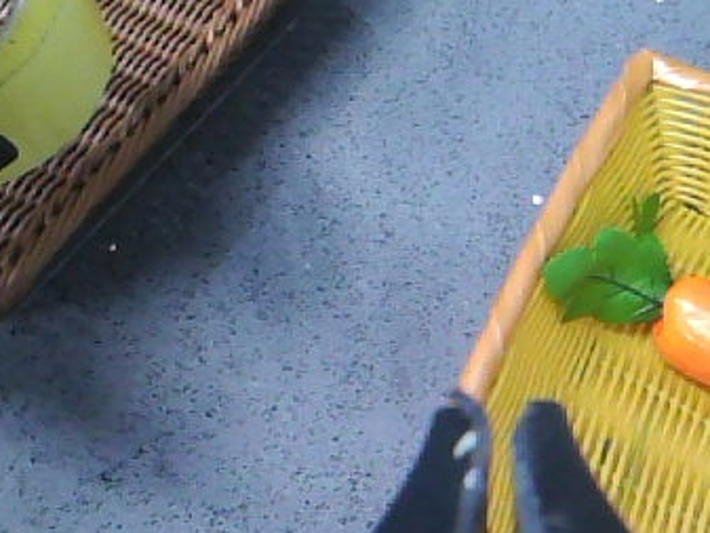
**Give the depth of pixel (287,148) relative to the camera. (Unit: inches) No need to be exact.**
20 in.

**how much further is pixel (287,26) than pixel (382,336) from the cam
(Unit: inches) No need to be exact.**
4 in.

**Say the depth of pixel (156,3). (Unit: inches) No need to be exact.**
22 in.

**Work out whether pixel (293,110) or pixel (169,430) is the more distant one.**
Pixel (293,110).

**the camera and pixel (437,253) more than 8 in apart? (yes/no)**
Yes.

